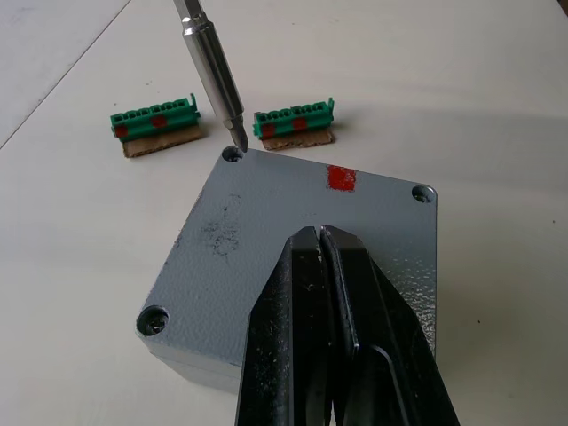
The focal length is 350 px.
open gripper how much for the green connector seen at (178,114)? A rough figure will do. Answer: About 15 mm
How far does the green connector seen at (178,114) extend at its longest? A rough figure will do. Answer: About 47 mm
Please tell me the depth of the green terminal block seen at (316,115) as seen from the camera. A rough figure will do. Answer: About 204 mm
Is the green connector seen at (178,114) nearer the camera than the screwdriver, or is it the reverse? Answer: The screwdriver
